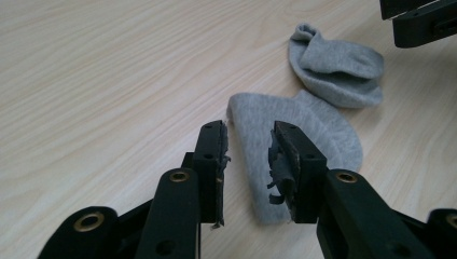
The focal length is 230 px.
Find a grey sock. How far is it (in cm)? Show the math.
Pixel: (336, 66)
Edge pixels: (288, 52), (378, 86)
Apparent size = sqrt((378 - 288)^2 + (86 - 52)^2) = 96 px
Real size: about 8.2 cm
Distance from the camera = focal length * real size / apparent size = 230 * 8.2 / 96 = 19.6 cm
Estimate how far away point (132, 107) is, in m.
0.182
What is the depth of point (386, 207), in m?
0.060
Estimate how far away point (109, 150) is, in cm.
16.0
